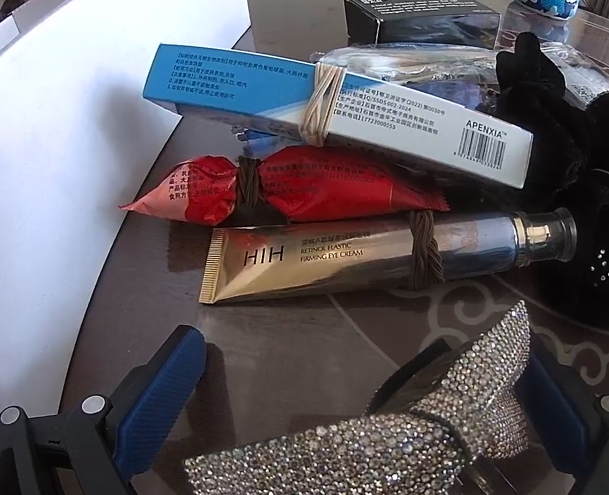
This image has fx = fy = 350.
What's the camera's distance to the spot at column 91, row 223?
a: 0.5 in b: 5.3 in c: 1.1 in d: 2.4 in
b
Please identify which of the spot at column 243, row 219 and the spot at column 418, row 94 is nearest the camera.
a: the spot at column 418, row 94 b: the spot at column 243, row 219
a
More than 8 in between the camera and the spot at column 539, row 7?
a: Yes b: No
a
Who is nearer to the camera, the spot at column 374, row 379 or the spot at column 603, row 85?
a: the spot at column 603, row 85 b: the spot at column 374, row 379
b
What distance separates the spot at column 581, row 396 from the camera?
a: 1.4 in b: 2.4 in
b
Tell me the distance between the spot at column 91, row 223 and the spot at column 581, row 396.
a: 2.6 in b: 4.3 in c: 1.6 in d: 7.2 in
d
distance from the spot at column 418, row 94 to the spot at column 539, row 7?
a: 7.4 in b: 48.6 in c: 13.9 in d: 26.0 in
c
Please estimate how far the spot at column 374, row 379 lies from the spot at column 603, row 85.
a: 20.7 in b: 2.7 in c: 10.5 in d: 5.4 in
c
